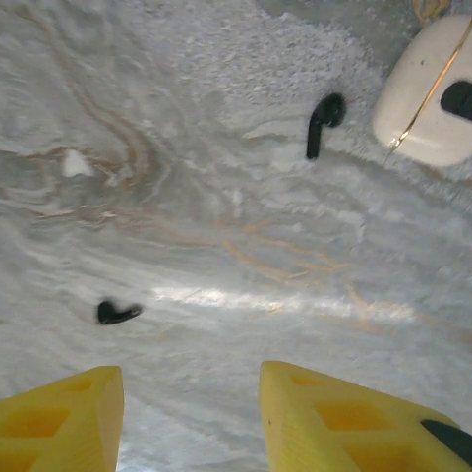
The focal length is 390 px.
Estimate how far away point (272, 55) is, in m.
0.183
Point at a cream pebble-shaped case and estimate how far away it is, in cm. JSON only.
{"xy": [438, 110], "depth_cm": 14.8}
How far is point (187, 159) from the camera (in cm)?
21.6
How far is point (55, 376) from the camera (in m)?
0.320
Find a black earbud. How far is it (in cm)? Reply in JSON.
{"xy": [328, 113], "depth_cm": 17.9}
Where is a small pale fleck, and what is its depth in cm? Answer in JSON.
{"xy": [75, 164], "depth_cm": 24.3}
